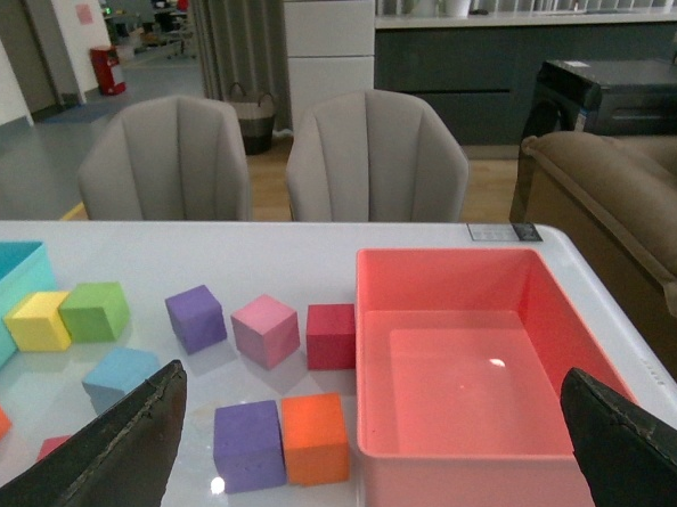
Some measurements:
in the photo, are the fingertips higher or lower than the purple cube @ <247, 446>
higher
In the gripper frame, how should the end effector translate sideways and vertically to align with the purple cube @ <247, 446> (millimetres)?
91 left, 273 down
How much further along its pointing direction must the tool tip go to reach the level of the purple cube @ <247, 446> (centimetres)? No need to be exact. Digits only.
21
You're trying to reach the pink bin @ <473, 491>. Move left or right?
right
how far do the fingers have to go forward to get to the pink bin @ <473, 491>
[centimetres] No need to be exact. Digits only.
17
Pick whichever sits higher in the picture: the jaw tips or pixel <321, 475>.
the jaw tips
